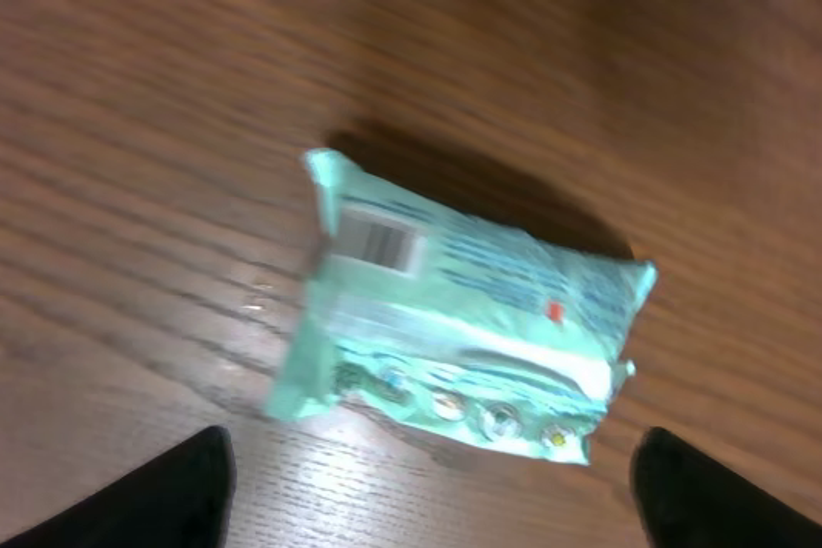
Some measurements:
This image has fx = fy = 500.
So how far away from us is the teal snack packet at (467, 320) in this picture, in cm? 14.3
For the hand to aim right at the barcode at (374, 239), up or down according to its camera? up
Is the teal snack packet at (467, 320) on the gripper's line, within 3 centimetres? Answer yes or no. Yes.
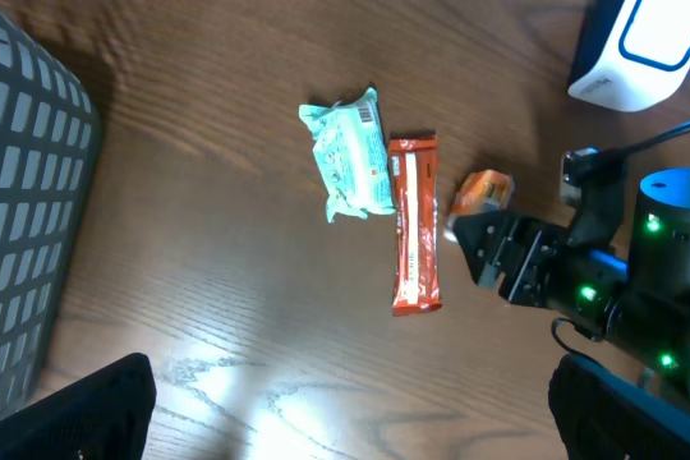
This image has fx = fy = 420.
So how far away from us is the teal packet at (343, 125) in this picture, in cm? 38.5
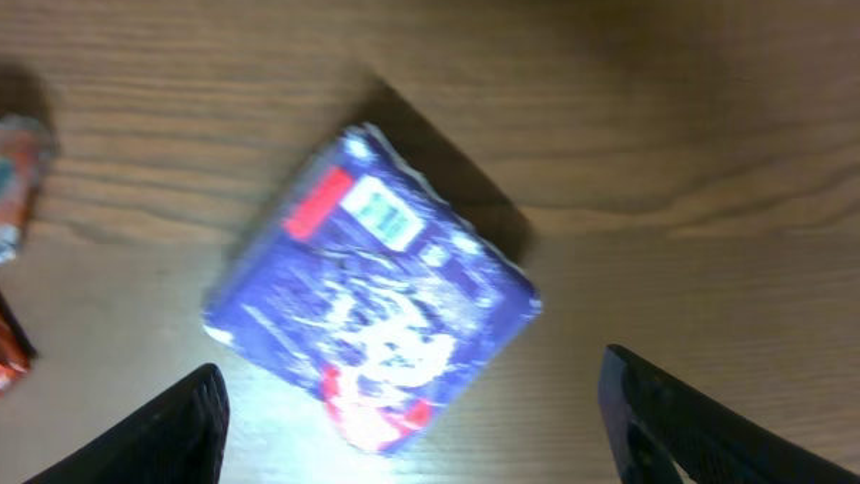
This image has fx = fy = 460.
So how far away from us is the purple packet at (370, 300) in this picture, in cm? 21.6
